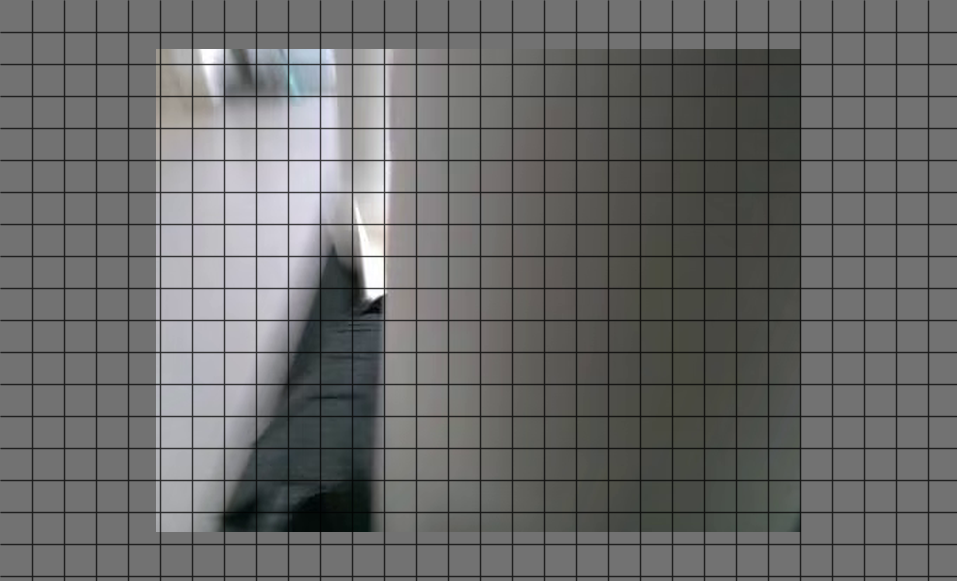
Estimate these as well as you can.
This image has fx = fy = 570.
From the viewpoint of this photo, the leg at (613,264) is 2.1 inches away.
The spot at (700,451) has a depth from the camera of 2.4 inches.
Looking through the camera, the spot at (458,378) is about 2.6 inches away.
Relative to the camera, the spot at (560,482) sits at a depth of 2.6 inches.
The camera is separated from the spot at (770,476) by 2.6 inches.
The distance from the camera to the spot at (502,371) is 2.5 inches.
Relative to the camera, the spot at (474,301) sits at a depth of 2.4 inches.
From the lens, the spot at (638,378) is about 2.3 inches away.
